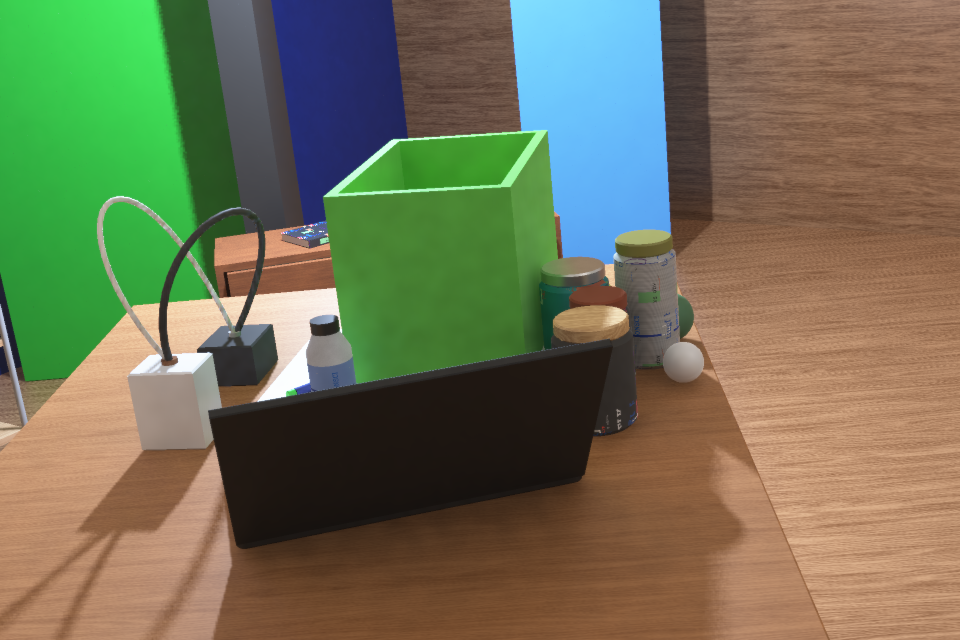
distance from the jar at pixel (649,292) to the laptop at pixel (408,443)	0.42 m
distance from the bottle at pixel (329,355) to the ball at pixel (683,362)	0.36 m
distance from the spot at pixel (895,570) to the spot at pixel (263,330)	1.41 m
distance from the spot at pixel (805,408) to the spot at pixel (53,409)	2.07 m
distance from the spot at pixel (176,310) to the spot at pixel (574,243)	2.68 m
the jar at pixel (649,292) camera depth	1.32 m
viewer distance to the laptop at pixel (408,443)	1.00 m
